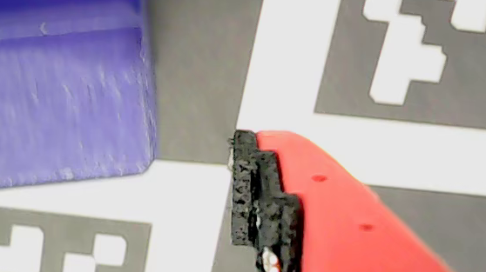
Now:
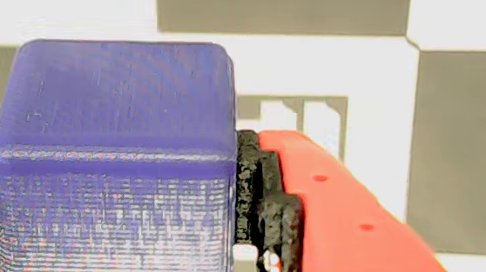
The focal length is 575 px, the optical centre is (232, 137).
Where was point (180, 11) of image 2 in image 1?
out of view
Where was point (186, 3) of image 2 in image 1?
out of view
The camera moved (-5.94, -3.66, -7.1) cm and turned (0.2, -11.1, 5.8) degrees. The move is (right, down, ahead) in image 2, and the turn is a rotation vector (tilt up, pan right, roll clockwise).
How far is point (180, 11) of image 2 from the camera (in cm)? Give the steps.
Same point in image 1: out of view, so can't triangulate
Depth ≈ 15.3 cm
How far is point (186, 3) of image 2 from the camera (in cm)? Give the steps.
Same point in image 1: out of view, so can't triangulate
Depth ≈ 15.2 cm
